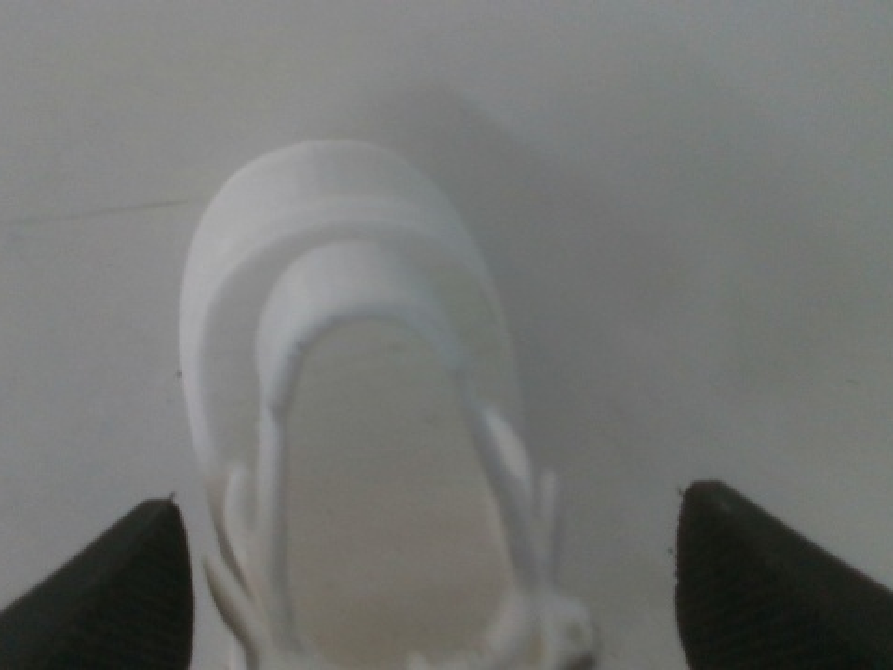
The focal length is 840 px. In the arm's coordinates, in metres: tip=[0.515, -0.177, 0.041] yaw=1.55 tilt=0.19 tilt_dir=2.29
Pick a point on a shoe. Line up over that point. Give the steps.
Shoe: pixel (358, 375)
Going straight down, the gripper lands at: (434, 509)
Offset right in the picture ≈ -0.010 m
Offset up in the picture ≈ 0.021 m
Picture right, in the arm's axes = (cos(yaw), sin(yaw)) = (cos(1.55), sin(1.55)) = (0.021, 1.000)
Picture up, in the arm's axes = (-sin(yaw), cos(yaw)) = (-1.000, 0.021)
Move = offset right * picture right + offset up * picture up = -0.010 * (0.021, 1.000) + 0.021 * (-1.000, 0.021) = (-0.021, -0.010) m
Goal = tip + move = (0.515, -0.177) + (-0.021, -0.010) = (0.494, -0.187) m
Distance to move = sqrt((-0.021)^2 + (-0.010)^2) = 0.023 m
Lined up before moving (within 0.02 m)? 0.023 >= 0.02, so no
